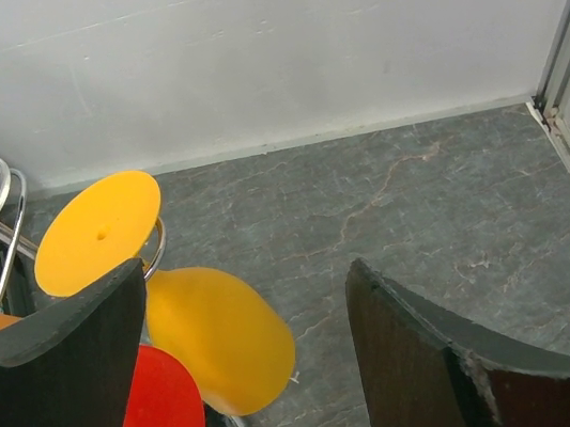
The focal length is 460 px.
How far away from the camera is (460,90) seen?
25.63 inches

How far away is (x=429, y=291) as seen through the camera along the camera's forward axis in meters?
0.519

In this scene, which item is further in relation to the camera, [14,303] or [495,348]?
[14,303]

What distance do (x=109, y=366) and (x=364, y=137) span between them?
1.944 feet

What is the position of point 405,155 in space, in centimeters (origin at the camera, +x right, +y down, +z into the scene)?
(16.0, -7.8, 62.9)

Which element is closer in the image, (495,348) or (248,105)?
(495,348)

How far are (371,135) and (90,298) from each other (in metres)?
0.595

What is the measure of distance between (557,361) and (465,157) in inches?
22.69

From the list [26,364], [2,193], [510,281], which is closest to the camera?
[26,364]

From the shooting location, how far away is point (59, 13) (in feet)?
1.696

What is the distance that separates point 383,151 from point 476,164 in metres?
0.117

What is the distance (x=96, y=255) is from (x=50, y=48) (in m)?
0.456

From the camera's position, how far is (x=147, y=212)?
0.215 meters

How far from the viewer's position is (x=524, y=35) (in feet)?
1.934

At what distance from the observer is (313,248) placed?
57.8 centimetres

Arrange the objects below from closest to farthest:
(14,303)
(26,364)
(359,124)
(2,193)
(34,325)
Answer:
(26,364), (34,325), (2,193), (14,303), (359,124)

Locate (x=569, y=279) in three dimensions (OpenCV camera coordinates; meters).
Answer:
(0.294, 0.068, 0.500)

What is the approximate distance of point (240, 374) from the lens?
0.280 meters

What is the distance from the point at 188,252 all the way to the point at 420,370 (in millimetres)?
546

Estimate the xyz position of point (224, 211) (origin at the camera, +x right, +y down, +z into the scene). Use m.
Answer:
(-0.085, -0.002, 0.635)

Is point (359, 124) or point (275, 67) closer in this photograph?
point (275, 67)

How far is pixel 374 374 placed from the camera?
118 millimetres

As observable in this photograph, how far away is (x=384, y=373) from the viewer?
0.360ft
